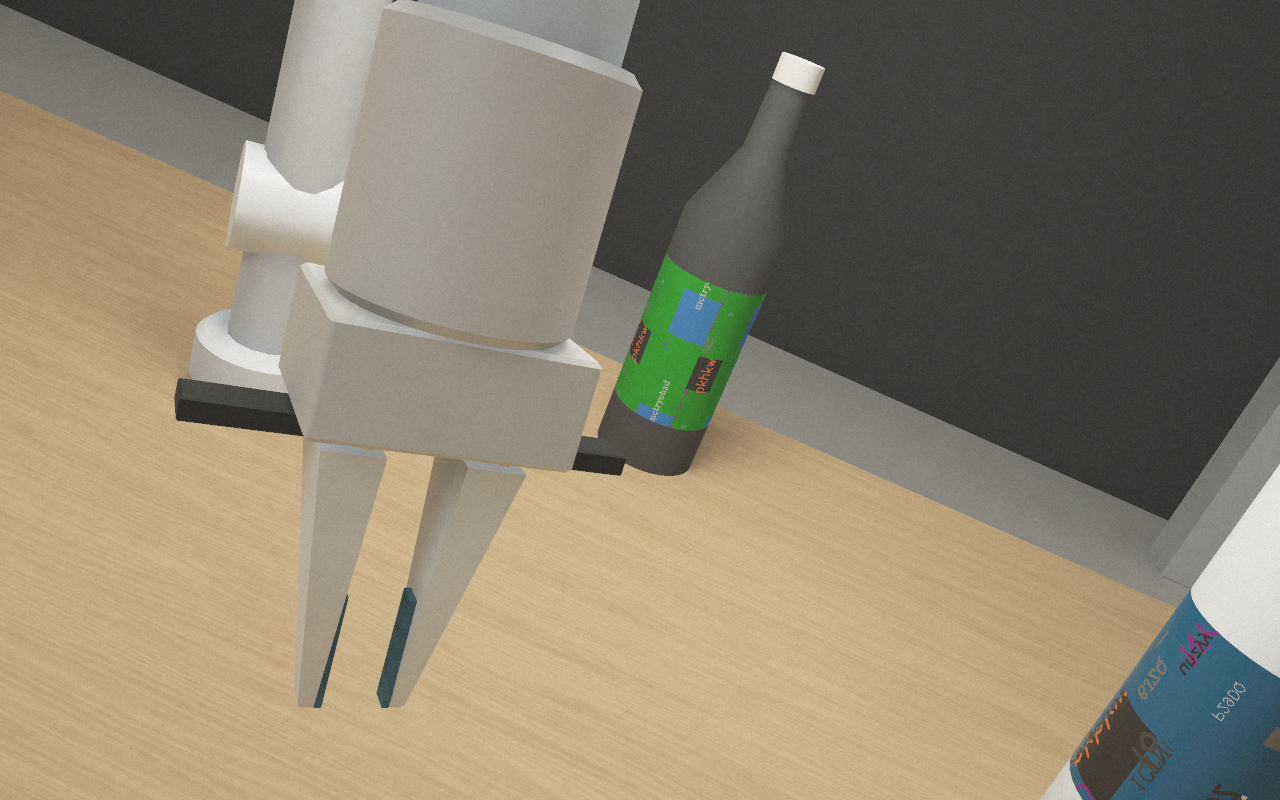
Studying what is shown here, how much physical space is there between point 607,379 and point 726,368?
170 millimetres

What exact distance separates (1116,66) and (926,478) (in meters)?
1.261

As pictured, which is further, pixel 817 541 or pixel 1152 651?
pixel 817 541

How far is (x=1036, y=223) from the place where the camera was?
9.879 ft

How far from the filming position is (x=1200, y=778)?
469 mm

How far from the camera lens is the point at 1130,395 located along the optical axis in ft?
10.176

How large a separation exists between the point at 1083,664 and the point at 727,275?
375 mm

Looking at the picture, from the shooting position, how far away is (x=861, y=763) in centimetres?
54.1

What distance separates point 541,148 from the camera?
0.219 metres

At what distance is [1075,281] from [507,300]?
312.3cm

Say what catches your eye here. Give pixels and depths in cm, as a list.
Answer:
- bottle (710,288): 68.6 cm

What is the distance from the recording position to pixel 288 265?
605 millimetres

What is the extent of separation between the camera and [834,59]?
3.006m

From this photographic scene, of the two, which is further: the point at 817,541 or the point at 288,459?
the point at 817,541

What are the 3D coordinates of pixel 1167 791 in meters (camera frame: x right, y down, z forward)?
(0.248, 0.184, 0.478)

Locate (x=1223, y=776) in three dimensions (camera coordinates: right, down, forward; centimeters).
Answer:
(26.6, 17.1, 46.3)

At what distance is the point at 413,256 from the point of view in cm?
22.2

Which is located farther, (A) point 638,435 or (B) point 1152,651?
(A) point 638,435
